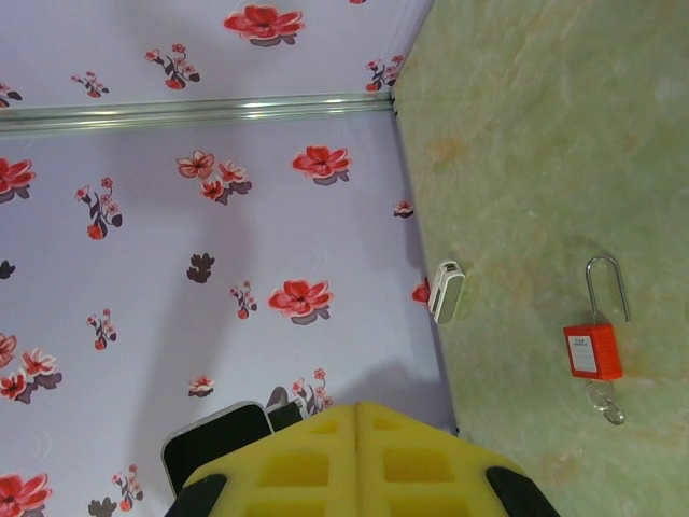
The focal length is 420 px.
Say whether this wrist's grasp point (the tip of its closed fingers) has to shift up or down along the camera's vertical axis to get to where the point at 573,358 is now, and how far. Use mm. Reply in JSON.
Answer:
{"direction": "down", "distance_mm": 53}

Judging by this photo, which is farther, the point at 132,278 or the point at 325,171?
the point at 325,171

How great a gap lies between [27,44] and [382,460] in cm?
78.5

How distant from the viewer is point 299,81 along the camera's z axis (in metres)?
0.784

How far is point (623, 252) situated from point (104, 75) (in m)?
0.774

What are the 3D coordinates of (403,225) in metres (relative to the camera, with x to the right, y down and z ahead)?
(0.113, -0.068, 0.852)

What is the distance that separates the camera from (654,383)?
32.1cm

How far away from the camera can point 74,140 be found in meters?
0.767

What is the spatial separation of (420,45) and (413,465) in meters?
0.696

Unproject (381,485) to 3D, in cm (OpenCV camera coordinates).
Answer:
(0.5, 3.3, 6.0)

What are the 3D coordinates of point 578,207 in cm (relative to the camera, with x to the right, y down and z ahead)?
(20.8, -4.7, 37.5)

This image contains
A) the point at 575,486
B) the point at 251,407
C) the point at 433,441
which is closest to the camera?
the point at 433,441

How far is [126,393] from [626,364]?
28.57 inches

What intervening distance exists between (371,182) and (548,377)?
1.728ft

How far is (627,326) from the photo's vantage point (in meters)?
0.339

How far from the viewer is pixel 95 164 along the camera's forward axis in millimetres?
768

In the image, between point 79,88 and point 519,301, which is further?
point 79,88

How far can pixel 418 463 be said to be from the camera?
0.072 meters

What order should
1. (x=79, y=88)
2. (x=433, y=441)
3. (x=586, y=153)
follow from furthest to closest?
(x=79, y=88) → (x=586, y=153) → (x=433, y=441)

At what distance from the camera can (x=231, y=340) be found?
2.482 feet

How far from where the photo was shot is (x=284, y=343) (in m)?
0.772

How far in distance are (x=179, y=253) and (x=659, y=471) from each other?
0.730 meters

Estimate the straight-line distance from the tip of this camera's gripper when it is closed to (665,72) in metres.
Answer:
0.330

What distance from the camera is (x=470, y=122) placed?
0.537m

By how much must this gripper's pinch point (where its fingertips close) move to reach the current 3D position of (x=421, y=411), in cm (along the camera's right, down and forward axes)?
(13.8, 25.1, 69.5)

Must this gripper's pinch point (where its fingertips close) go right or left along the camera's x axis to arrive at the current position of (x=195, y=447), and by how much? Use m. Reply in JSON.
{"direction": "left", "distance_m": 0.061}

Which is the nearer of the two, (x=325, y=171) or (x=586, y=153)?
(x=586, y=153)
